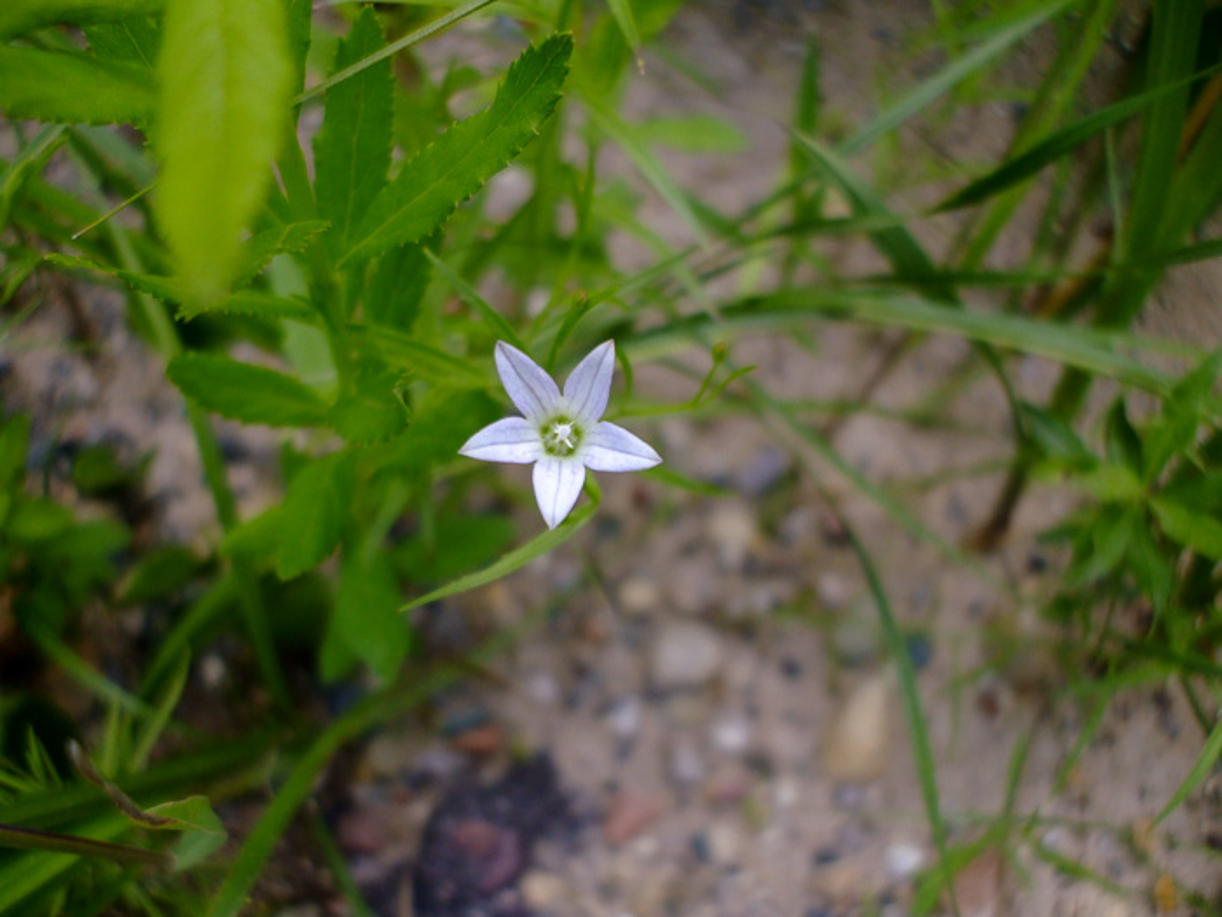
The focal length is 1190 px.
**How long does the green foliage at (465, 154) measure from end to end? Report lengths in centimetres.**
2.3 cm

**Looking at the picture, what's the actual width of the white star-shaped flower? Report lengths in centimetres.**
1.4 cm

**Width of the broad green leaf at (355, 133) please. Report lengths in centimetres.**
0.6 cm

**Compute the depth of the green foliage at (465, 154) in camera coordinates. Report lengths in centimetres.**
9.1 cm

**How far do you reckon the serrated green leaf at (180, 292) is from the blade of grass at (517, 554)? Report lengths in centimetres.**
3.2 cm

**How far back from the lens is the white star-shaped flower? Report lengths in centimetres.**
9.9 cm

